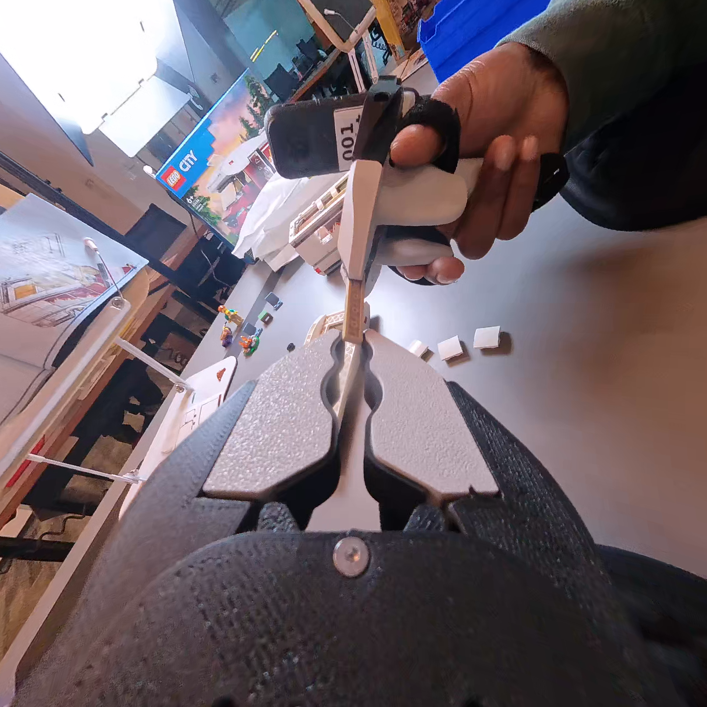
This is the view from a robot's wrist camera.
Question: Tell me whether pixel (587,201) is closer to the camera than pixel (95,458).
Answer: Yes

Question: Pixel (4,350) is further than pixel (291,414) by how much?
Answer: 19.3 cm

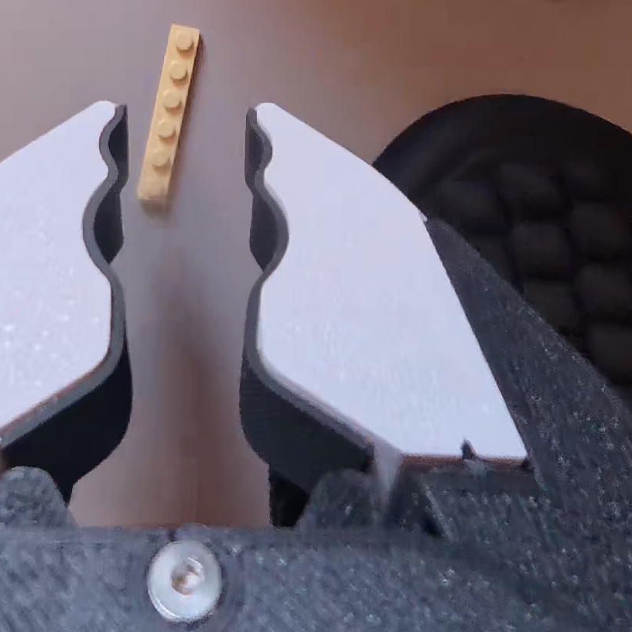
Question: Tell me whether pixel (124,56) is closer to the camera than pixel (11,585).
Answer: No

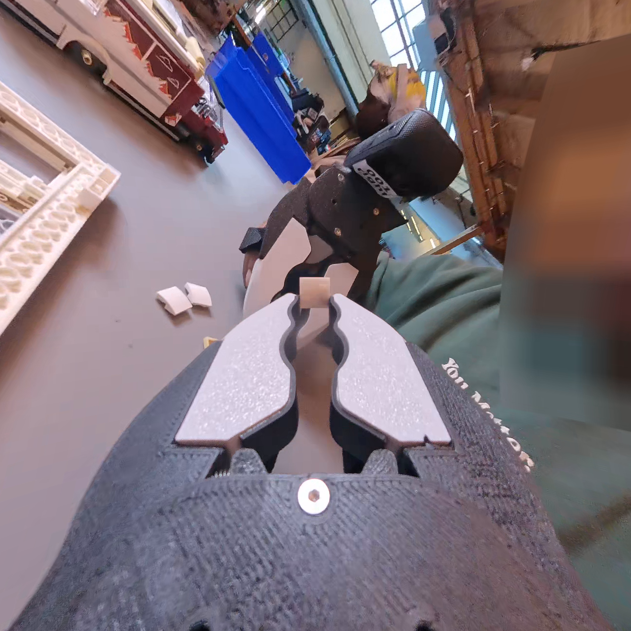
Question: Tell me whether pixel (453,383) is closer to the camera than pixel (467,55).
Answer: Yes

